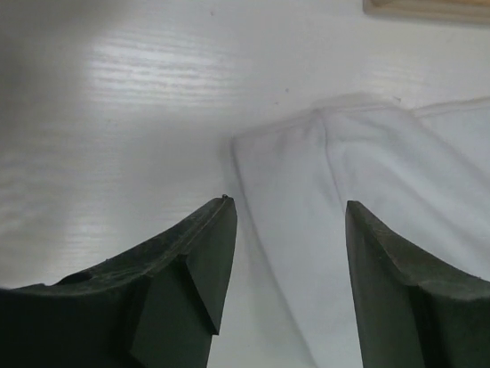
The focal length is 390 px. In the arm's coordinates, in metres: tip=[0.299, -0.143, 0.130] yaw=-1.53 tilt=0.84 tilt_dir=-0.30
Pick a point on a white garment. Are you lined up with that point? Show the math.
White garment: at (464, 171)
Where the gripper would land if lowered vertically: (234, 167)
Offset right in the picture: about 0.199 m
Offset up in the picture: about -0.012 m
Picture right, in the arm's axes = (cos(yaw), sin(yaw)) = (cos(-1.53), sin(-1.53)) = (0.041, -0.999)
Picture up, in the arm's axes = (-sin(yaw), cos(yaw)) = (0.999, 0.041)
Move = offset right * picture right + offset up * picture up = 0.199 * (0.041, -0.999) + (-0.012) * (0.999, 0.041) = (-0.004, -0.199) m
Target = tip + move = (0.299, -0.143) + (-0.004, -0.199) = (0.295, -0.342) m
Distance to move = sqrt((-0.004)^2 + (-0.199)^2) = 0.199 m
Lined up (within 0.02 m)? 0.199 >= 0.02, so no
